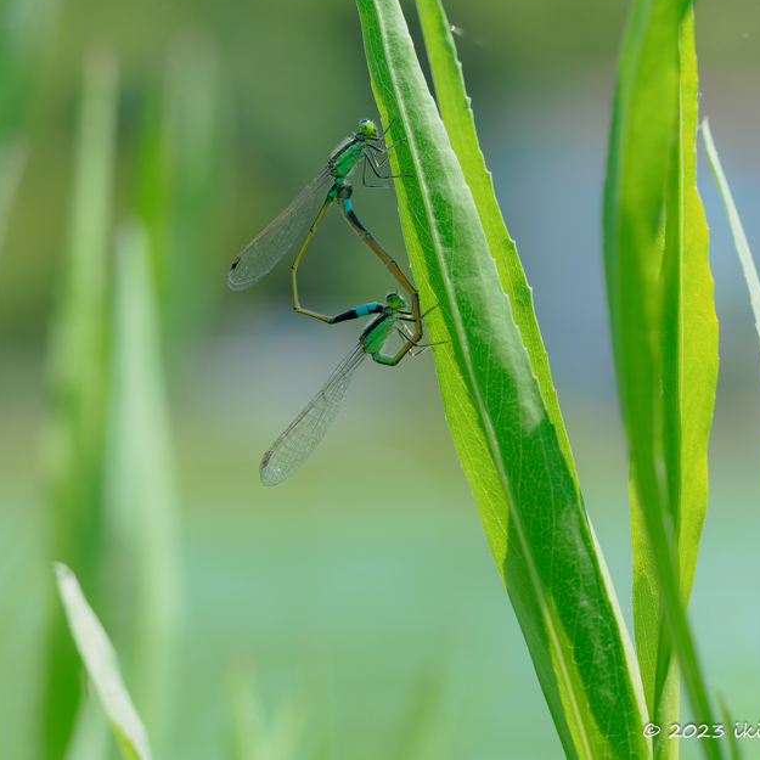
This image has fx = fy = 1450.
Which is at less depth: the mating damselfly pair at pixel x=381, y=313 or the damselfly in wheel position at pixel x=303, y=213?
Should be the mating damselfly pair.
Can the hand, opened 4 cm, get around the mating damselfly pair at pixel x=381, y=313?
Yep.
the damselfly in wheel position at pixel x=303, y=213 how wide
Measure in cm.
Approximately 1.7 cm.
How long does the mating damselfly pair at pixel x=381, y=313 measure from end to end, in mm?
Approximately 36 mm.
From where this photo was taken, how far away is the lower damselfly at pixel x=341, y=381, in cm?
Around 14.5 cm.
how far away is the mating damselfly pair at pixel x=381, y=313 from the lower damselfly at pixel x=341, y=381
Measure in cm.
Estimated: 1.5 cm.
